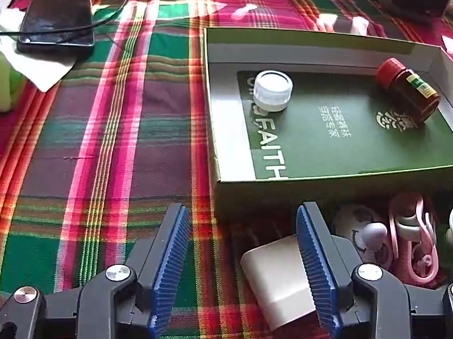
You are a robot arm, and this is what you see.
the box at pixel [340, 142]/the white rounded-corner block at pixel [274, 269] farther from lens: the box
